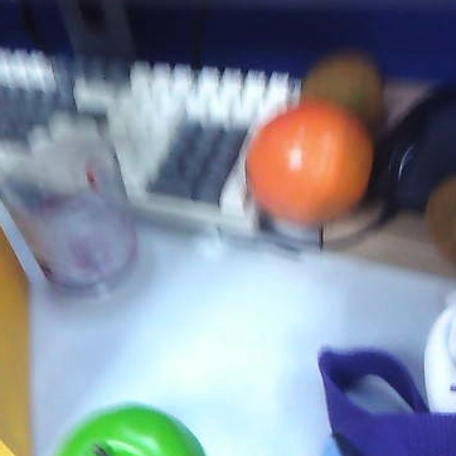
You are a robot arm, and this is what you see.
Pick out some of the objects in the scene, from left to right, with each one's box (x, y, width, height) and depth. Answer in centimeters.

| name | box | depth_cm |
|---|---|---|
| orange tomato | [246, 101, 127, 124] | 33.6 |
| brown kiwi | [301, 50, 83, 86] | 39.2 |

